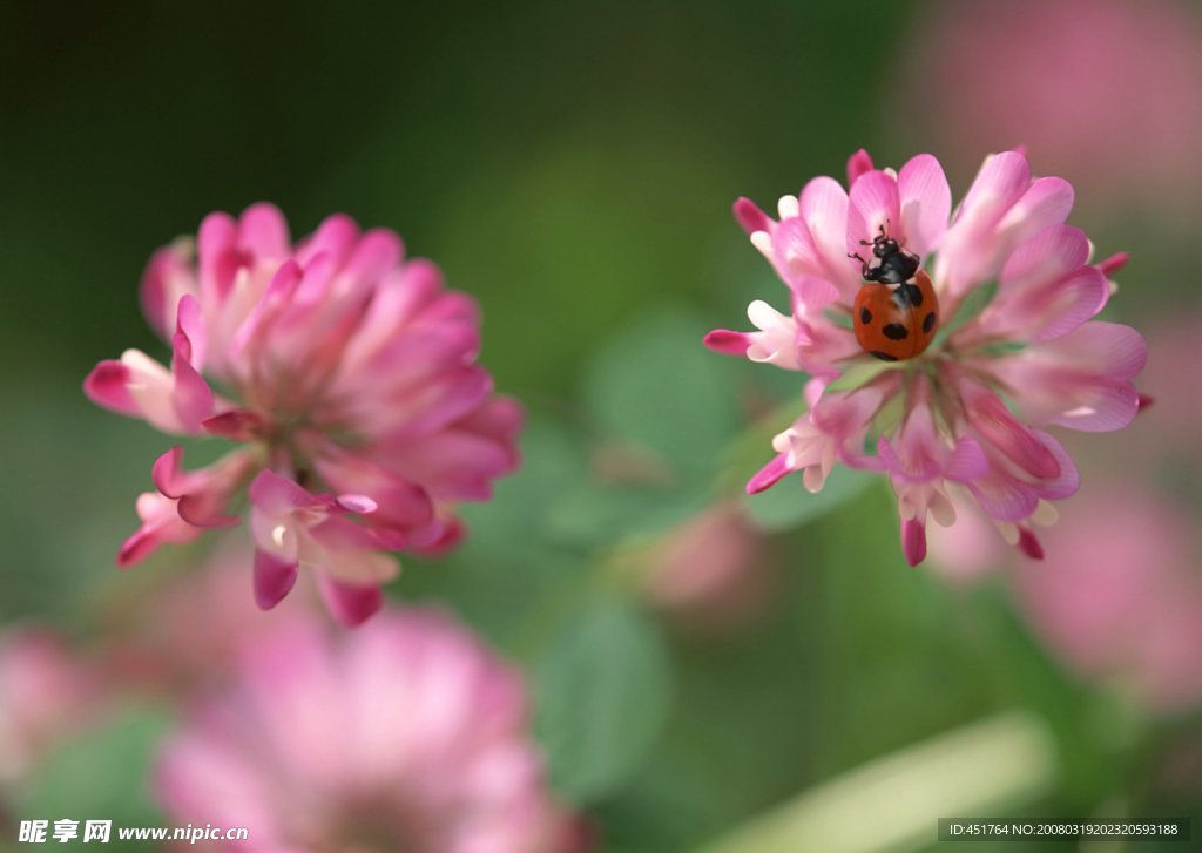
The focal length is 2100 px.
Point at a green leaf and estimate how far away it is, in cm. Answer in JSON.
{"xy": [601, 698], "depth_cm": 16.5}
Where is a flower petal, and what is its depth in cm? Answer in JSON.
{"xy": [923, 203], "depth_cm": 12.6}
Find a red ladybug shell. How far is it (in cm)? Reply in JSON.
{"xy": [896, 318], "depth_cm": 12.1}
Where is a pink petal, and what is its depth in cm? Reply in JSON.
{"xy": [1079, 378], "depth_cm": 12.5}
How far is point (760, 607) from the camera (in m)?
0.219
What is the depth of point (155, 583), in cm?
20.0
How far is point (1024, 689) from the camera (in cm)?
16.3
